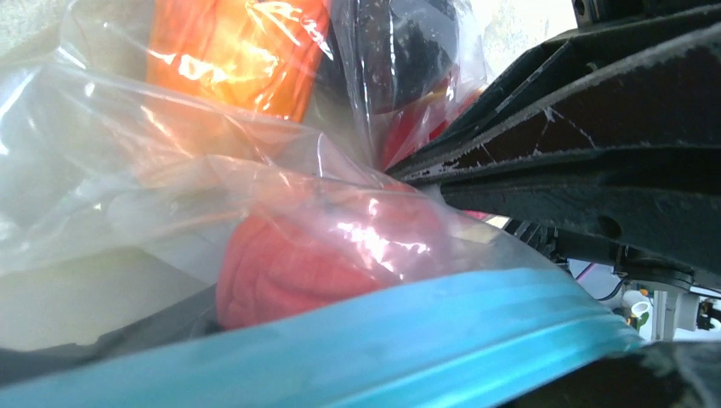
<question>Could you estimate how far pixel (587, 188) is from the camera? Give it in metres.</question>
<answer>approximately 0.091 metres</answer>
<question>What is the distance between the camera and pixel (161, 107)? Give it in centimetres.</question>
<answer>approximately 12.8 centimetres</answer>
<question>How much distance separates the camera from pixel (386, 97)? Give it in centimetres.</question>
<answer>approximately 18.4 centimetres</answer>
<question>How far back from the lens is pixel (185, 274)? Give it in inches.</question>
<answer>approximately 5.5 inches</answer>
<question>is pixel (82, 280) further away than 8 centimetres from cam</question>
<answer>yes</answer>
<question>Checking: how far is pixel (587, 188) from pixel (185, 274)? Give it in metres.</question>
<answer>approximately 0.137 metres</answer>
